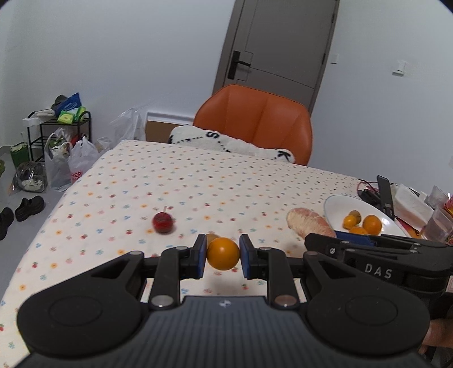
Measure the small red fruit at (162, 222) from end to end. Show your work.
Real span: about 2.5 cm
Edges: (162, 211), (162, 233)
Span in the image = 233 - 211 = 22 px
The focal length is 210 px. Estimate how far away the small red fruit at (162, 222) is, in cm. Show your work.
Depth = focal length * real span / span in the image = 210 * 2.5 / 22 = 23.9 cm
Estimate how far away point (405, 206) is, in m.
0.409
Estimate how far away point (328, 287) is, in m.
0.062
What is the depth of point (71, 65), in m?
1.178
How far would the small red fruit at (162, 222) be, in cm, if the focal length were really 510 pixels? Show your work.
Depth = focal length * real span / span in the image = 510 * 2.5 / 22 = 58.0 cm
